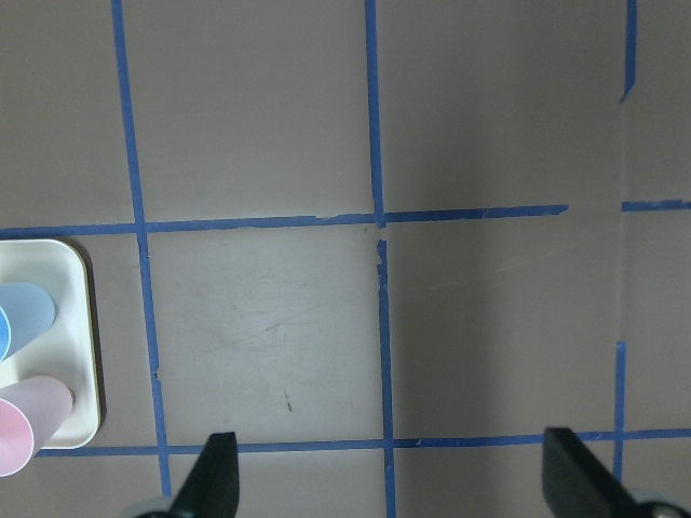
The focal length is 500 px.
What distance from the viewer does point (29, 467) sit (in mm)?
543

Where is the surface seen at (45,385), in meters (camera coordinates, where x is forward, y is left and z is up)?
(0.501, 0.306, -0.129)

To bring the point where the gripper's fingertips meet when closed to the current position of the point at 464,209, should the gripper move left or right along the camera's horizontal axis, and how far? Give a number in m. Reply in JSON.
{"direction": "right", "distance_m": 0.101}

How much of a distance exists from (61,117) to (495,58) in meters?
0.423

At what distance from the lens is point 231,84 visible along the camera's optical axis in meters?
0.480

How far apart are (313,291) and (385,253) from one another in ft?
0.273

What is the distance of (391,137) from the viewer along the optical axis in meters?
0.484

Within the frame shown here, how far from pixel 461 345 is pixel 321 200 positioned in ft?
0.676

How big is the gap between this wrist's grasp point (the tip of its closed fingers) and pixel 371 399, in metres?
0.373

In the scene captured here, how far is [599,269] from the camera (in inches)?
19.59

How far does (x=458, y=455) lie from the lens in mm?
530

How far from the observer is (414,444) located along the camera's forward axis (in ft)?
1.735

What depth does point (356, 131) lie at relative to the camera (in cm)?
48.3

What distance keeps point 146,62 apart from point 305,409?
381 millimetres

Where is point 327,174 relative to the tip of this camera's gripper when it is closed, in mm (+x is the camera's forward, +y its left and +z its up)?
(330, 34, 141)

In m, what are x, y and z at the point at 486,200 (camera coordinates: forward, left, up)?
(0.490, -0.134, 0.057)

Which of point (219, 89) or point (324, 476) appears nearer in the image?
point (219, 89)

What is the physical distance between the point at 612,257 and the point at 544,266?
0.067 metres

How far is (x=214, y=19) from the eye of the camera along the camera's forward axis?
472mm

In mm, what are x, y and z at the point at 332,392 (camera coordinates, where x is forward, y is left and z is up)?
(523, 19, -140)

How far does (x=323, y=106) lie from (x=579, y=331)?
0.341 meters

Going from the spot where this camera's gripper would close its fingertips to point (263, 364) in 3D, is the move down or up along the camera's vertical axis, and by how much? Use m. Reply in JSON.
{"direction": "down", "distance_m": 0.052}

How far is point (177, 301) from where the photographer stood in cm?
51.2

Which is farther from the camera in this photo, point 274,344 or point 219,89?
point 274,344
